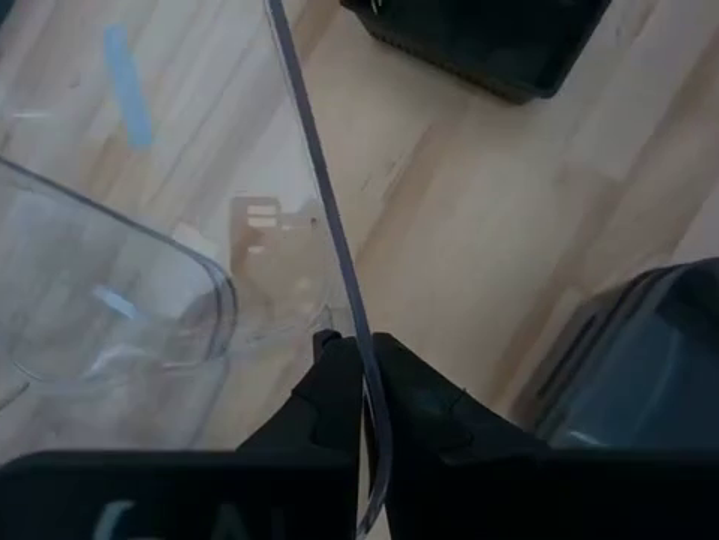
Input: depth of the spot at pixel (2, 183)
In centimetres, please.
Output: 38.6 cm
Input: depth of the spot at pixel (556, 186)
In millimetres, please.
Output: 353 mm
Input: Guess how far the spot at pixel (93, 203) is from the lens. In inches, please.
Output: 14.8 in
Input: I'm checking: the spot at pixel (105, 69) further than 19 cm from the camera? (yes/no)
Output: yes
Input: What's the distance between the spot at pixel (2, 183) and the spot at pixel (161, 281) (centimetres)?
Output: 17.2 cm
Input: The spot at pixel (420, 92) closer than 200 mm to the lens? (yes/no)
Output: no
